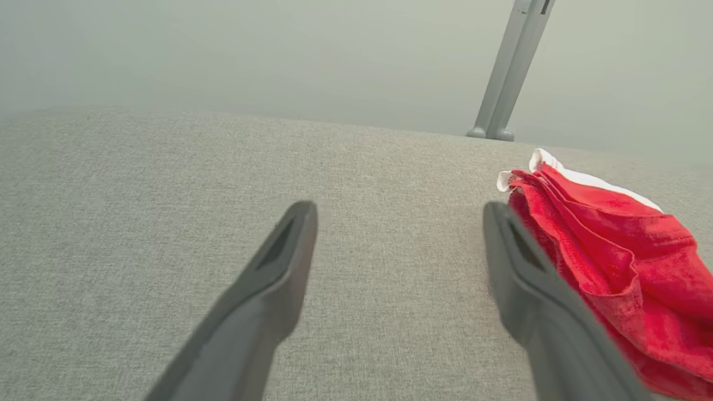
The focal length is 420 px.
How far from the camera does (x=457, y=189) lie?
39.0 cm

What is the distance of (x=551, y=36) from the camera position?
724mm

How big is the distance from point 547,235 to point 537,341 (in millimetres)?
212

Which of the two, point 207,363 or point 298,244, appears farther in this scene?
point 298,244

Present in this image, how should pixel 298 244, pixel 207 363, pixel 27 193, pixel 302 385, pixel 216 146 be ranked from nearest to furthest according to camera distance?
pixel 207 363 → pixel 298 244 → pixel 302 385 → pixel 27 193 → pixel 216 146

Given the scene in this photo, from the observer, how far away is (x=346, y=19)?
688mm

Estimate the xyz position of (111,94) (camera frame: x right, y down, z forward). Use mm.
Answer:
(-425, -185, 746)

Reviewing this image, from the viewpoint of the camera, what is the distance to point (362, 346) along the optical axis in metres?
0.252

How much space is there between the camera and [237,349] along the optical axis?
0.069 meters

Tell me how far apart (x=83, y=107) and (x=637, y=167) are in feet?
2.145

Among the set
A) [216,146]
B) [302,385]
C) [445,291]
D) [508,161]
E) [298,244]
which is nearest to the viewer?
[298,244]

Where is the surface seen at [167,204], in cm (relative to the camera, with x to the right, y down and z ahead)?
(-14.4, 0.3, 33.1)

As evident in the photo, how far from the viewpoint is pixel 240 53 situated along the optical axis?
714mm

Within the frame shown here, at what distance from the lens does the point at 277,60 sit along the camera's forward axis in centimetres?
72.4

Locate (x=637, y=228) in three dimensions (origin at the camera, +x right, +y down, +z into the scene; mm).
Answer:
(183, 18, 259)

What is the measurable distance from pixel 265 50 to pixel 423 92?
290 millimetres

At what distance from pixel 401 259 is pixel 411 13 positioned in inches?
20.59

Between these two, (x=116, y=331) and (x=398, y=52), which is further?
(x=398, y=52)

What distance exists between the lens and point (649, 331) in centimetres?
24.1

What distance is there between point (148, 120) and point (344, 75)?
38.8cm

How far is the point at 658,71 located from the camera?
30.32 inches

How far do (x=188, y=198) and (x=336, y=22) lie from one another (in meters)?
0.469

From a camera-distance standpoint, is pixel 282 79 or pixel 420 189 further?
pixel 282 79
